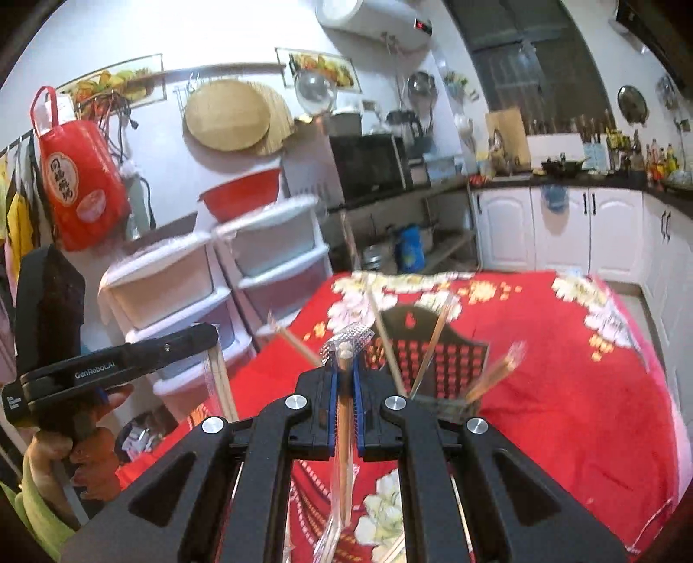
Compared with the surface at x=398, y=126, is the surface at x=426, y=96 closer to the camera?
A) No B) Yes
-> A)
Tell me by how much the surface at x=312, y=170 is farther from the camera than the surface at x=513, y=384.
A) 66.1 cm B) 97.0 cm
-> A)
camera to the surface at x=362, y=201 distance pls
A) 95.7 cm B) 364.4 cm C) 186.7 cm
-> A)
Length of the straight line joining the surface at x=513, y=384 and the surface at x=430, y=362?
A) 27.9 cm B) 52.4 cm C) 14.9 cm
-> C)
